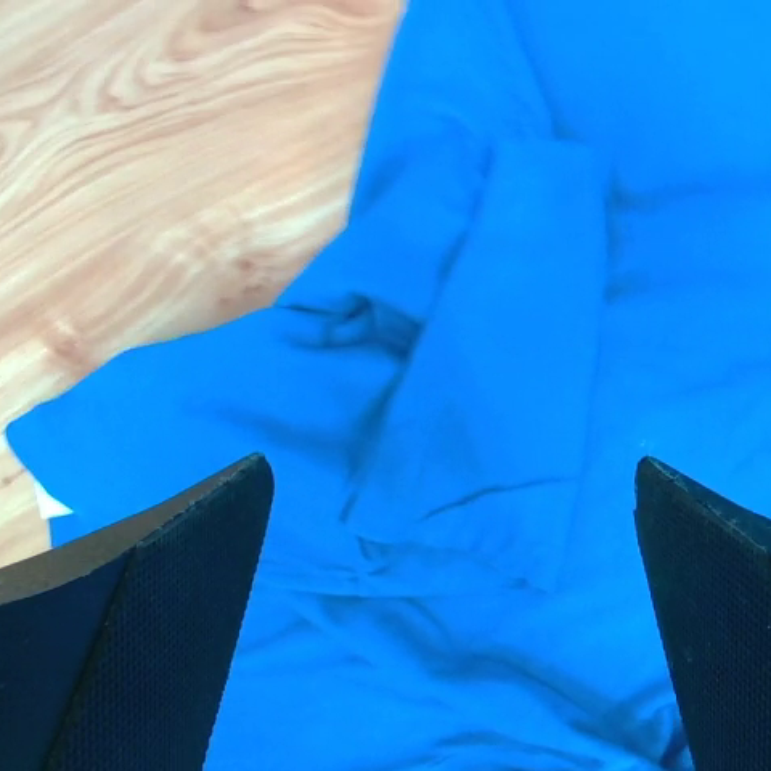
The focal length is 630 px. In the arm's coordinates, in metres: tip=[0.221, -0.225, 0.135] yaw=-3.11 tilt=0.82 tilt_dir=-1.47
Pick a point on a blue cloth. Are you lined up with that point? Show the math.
Blue cloth: pixel (649, 228)
Going straight down, the gripper lands at: (473, 425)
Offset right in the picture: about 0.073 m
Offset up in the picture: about 0.083 m
Picture right, in the arm's axes = (cos(yaw), sin(yaw)) = (cos(-3.11), sin(-3.11)) = (-1.000, -0.032)
Picture up, in the arm's axes = (-sin(yaw), cos(yaw)) = (0.032, -1.000)
Move = offset right * picture right + offset up * picture up = 0.073 * (-1.000, -0.032) + 0.083 * (0.032, -1.000) = (-0.070, -0.085) m
Goal = tip + move = (0.221, -0.225) + (-0.070, -0.085) = (0.151, -0.310) m
Distance to move = sqrt((-0.070)^2 + (-0.085)^2) = 0.110 m
Lined up (within 0.02 m)? 0.110 >= 0.02, so no
